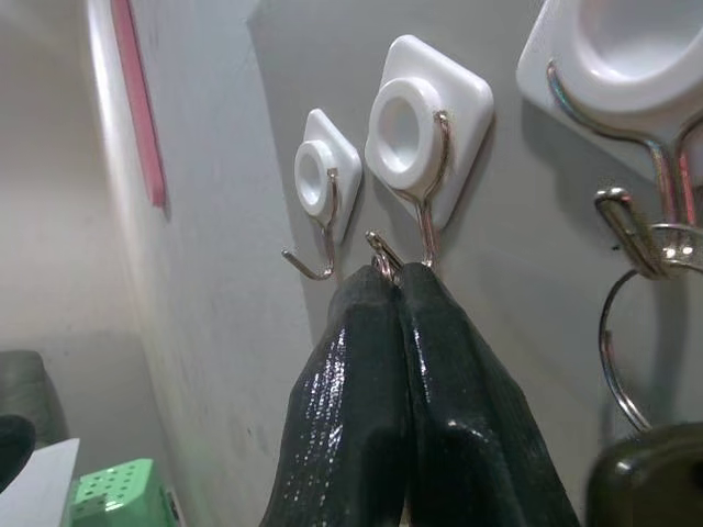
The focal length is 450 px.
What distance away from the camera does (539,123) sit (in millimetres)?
88

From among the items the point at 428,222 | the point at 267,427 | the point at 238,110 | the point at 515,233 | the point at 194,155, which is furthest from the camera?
the point at 194,155

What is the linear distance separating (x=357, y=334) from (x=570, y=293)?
0.05 meters

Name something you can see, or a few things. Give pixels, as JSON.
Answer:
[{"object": "small ring", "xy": [381, 255]}]

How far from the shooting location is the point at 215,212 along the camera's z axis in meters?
0.36

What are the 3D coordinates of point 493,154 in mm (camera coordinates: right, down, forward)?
(33, -24, 100)

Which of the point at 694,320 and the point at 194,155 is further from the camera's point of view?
the point at 194,155

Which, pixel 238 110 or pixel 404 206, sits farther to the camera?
pixel 238 110

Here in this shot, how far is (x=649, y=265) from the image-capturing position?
0.232 ft

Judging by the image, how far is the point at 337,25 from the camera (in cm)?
14.7

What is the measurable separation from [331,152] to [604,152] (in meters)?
0.10

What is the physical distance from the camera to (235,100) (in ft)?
0.88

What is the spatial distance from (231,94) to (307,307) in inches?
5.76

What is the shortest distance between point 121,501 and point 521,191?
3.435 ft

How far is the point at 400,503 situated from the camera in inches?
2.38

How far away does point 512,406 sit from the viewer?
62 millimetres

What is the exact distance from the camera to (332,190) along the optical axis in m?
0.17

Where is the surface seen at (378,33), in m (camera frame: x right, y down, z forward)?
(0.008, -0.066, 0.129)
